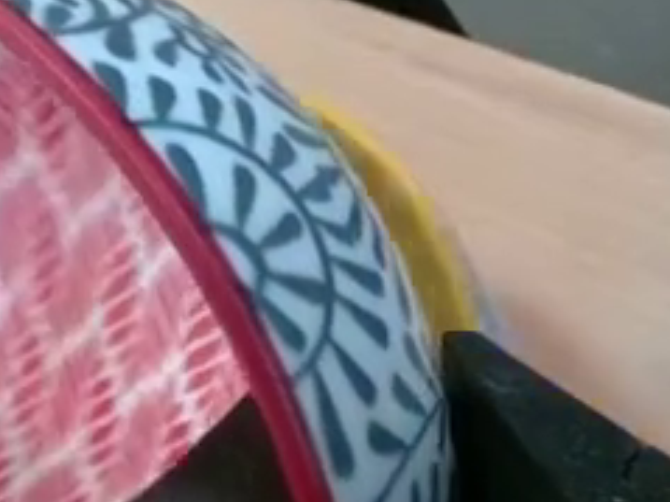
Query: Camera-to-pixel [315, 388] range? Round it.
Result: 7 centimeters
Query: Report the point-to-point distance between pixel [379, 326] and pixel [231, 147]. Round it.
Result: 2 centimeters
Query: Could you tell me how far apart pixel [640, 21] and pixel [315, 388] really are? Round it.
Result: 125 centimeters
